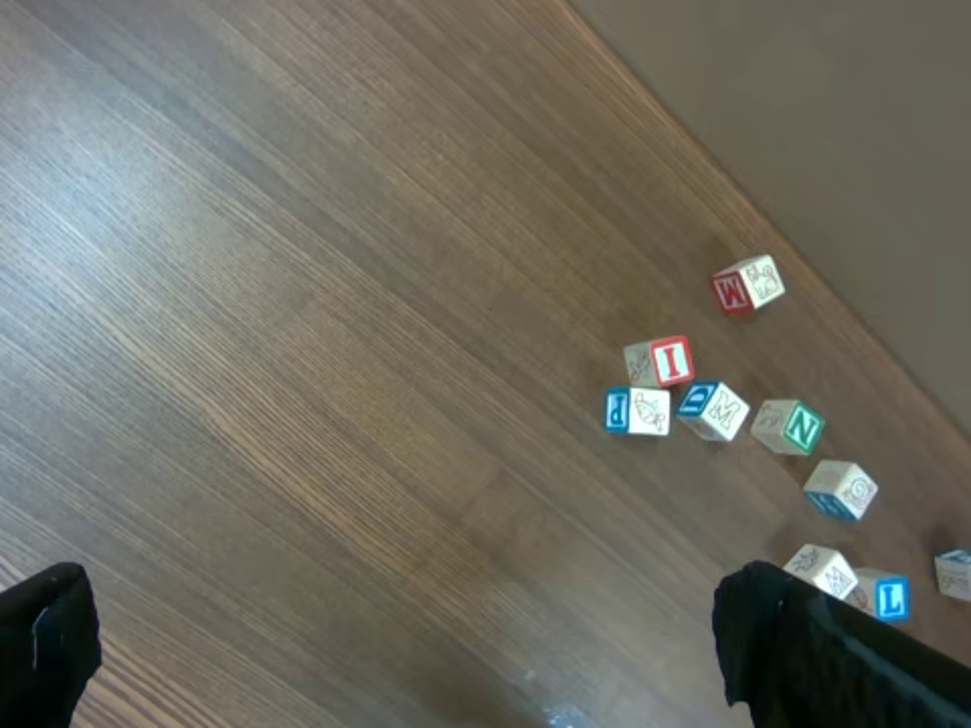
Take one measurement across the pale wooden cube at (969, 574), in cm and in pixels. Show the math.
Real size ~ 3.8 cm
Edge pixels: (969, 551), (969, 601)
Size in the image = 601 - 551 = 50 px
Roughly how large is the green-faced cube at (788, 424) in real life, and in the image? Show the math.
Real size ~ 4.3 cm
Edge pixels: (774, 452), (800, 401)
Size in the image = sqrt((800 - 774)**2 + (452 - 401)**2) = 57 px
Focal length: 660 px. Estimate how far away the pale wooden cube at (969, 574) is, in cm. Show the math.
Distance = focal length * real size / size in the image = 660 * 3.8 / 50 = 50.2 cm
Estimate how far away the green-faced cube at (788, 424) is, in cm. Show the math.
Distance = focal length * real size / size in the image = 660 * 4.3 / 57 = 49.8 cm
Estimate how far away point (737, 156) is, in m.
0.49
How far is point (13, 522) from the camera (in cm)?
35.5
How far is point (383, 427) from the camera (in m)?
0.41
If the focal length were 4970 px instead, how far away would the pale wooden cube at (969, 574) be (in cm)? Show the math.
Distance = focal length * real size / size in the image = 4970 * 3.8 / 50 = 377.7 cm
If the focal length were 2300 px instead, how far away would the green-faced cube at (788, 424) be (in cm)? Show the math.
Distance = focal length * real size / size in the image = 2300 * 4.3 / 57 = 173.5 cm
